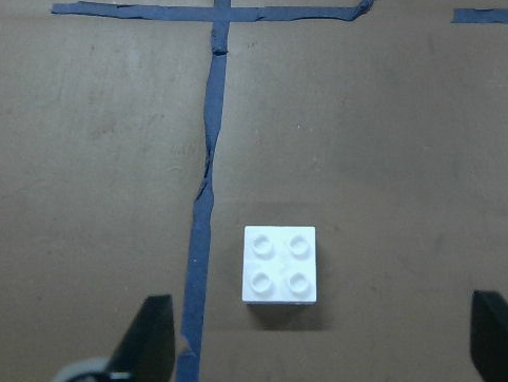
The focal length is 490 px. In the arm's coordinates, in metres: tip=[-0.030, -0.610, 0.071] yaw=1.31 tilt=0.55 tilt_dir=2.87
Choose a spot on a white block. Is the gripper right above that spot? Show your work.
White block: pixel (279, 254)
Going straight down, the gripper lands at: (311, 321)
Gap right in the picture ≈ -0.013 m
Gap up in the picture ≈ 0.026 m
Picture right, in the arm's axes = (cos(yaw), sin(yaw)) = (cos(1.31), sin(1.31)) = (0.258, 0.966)
Picture up, in the arm's axes = (-sin(yaw), cos(yaw)) = (-0.966, 0.258)
Move = gap right × picture right + gap up × picture up = -0.013 × (0.258, 0.966) + 0.026 × (-0.966, 0.258) = (-0.028, -0.006) m
New position = tip + move = (-0.030, -0.610) + (-0.028, -0.006) = (-0.058, -0.616) m
Distance to move = √((-0.028)² + (-0.006)²) = 0.029 m
Lined up (within 0.02 m)? 0.029 ≥ 0.02, so no
